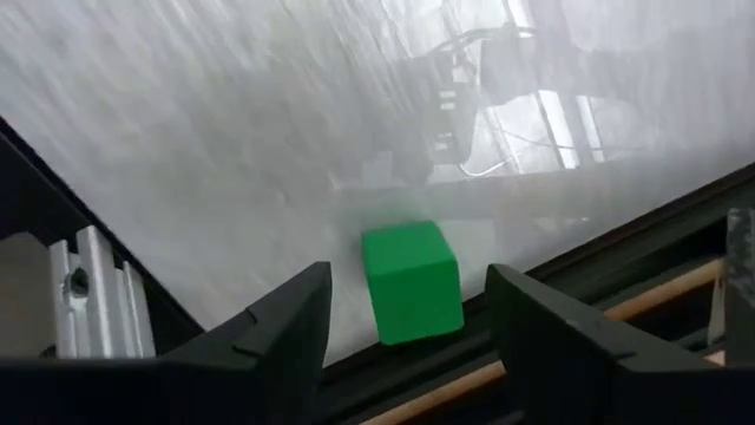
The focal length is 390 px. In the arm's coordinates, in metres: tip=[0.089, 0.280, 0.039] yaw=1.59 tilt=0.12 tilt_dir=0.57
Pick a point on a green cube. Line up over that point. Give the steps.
Green cube: pixel (411, 285)
Where the gripper would land: (396, 201)
Error right in the picture ≈ 0.001 m
Error up in the picture ≈ -0.013 m
Picture right, in the arm's axes = (cos(yaw), sin(yaw)) = (cos(1.59), sin(1.59)) = (-0.019, 1.000)
Picture up, in the arm's axes = (-sin(yaw), cos(yaw)) = (-1.000, -0.019)
Move = error right × picture right + error up × picture up = 0.001 × (-0.019, 1.000) + (-0.013) × (-1.000, -0.019) = (0.013, 0.001) m
Goal = tip + move = (0.089, 0.280) + (0.013, 0.001) = (0.102, 0.281) m
Length of the move = √(0.013² + 0.001²) = 0.013 m
Lined up before moving (within 0.02 m)? 0.013 < 0.02, so yes
